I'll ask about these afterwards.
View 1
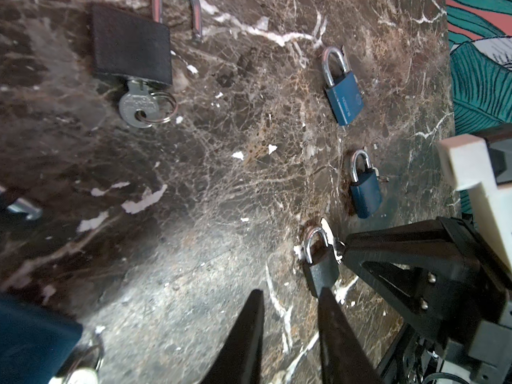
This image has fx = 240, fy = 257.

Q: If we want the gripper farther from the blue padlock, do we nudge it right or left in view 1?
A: left
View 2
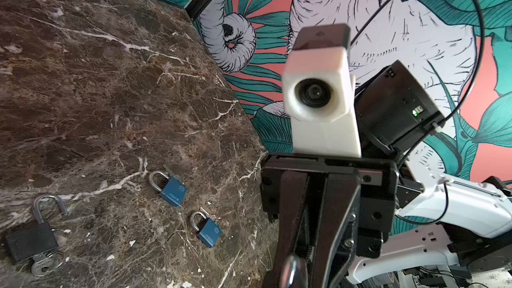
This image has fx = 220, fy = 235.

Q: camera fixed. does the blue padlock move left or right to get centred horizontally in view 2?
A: right
